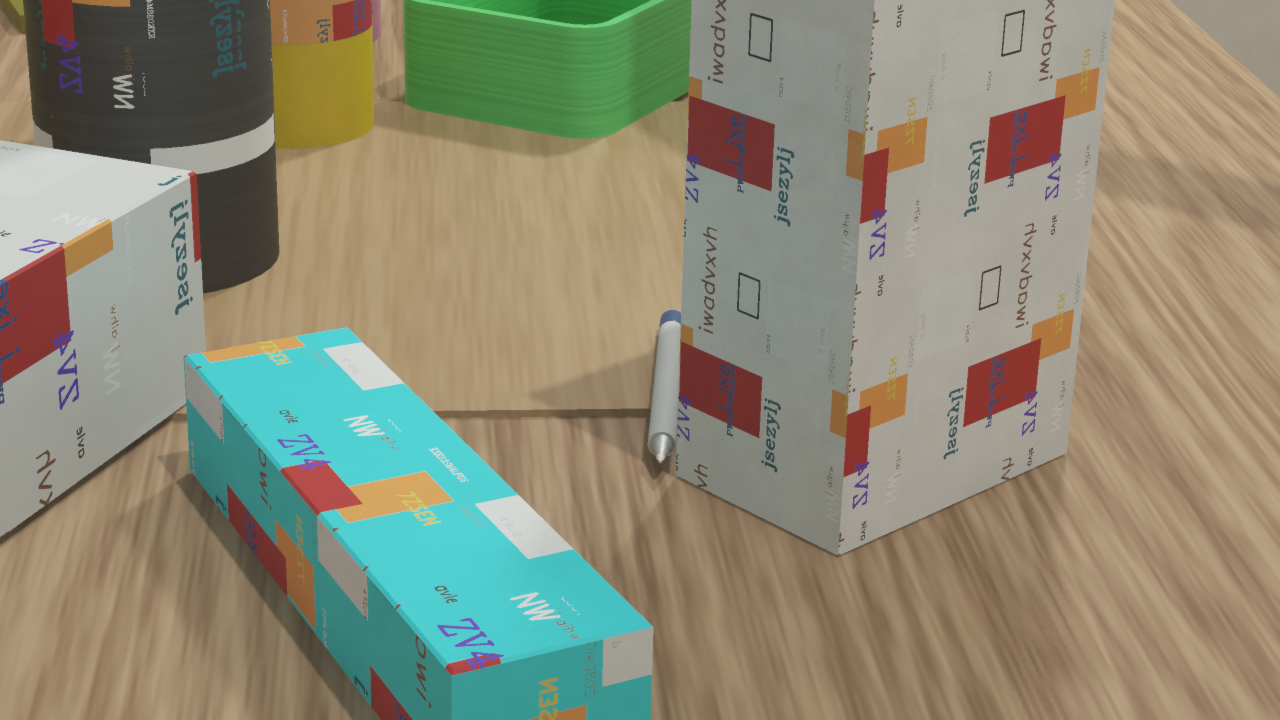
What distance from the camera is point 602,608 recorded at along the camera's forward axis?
0.508m

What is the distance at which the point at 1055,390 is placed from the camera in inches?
25.58

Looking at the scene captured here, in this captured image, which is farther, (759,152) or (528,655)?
(759,152)

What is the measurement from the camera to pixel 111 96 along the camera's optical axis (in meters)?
0.721

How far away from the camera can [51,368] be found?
0.607m

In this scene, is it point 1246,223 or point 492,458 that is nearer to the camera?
point 492,458

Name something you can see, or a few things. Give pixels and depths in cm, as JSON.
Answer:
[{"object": "pen", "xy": [665, 388], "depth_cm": 67.5}]

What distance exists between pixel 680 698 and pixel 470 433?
15.0 centimetres

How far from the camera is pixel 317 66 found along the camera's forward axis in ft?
2.870

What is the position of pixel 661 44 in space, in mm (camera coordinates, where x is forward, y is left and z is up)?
(932, -8, 124)

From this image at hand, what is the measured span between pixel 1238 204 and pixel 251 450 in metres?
0.424

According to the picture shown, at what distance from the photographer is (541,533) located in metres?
0.539

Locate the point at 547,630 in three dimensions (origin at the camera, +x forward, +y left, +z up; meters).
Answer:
(0.499, 0.019, -0.057)

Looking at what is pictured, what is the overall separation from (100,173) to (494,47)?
277 millimetres

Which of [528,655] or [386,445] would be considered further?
[386,445]

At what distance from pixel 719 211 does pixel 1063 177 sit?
92 millimetres

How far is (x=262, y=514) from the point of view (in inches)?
23.05

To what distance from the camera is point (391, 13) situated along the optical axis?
1.069 metres
